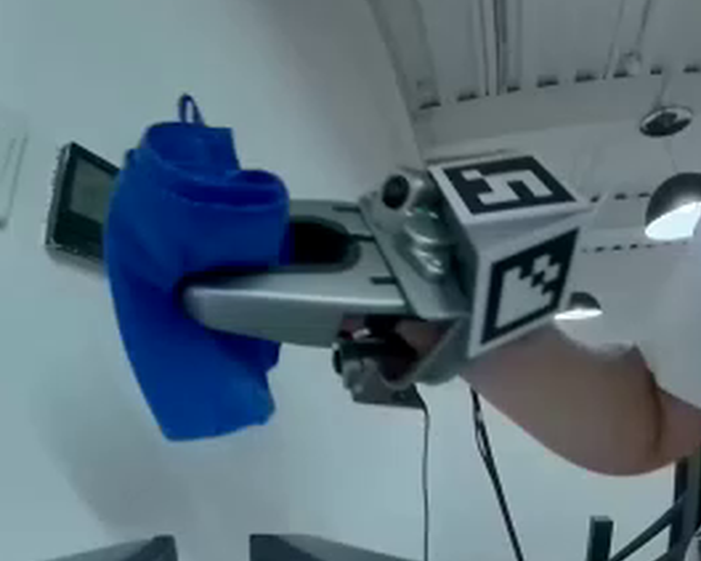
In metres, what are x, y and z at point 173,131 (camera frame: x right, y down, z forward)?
(-0.069, -0.065, 0.153)

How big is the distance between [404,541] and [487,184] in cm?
114.4

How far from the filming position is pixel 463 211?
0.186 metres

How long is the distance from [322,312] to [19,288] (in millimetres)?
205

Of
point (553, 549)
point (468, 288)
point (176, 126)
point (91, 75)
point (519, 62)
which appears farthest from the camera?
point (519, 62)

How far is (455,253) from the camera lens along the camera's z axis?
19.8cm

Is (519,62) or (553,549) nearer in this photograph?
(553,549)

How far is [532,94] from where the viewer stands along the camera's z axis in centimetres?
261.5

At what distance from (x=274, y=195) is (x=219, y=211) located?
0.095ft

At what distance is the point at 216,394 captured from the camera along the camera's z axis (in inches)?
7.12

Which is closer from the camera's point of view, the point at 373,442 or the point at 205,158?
the point at 205,158

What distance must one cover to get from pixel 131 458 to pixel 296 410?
1.025 feet

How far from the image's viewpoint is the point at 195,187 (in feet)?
0.444

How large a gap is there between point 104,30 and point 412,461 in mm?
1222

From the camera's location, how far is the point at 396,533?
100.1cm

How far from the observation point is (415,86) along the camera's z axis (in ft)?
8.511

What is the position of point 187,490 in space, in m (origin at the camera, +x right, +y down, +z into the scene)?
(-0.145, 0.201, 0.325)

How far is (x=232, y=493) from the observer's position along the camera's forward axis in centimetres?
39.1

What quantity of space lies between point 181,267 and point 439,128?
2909 mm

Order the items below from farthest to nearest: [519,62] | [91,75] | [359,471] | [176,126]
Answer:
[519,62] → [359,471] → [91,75] → [176,126]

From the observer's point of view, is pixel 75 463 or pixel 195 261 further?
pixel 75 463

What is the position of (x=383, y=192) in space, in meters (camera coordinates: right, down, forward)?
(0.018, -0.046, 0.220)

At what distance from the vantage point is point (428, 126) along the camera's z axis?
2811mm
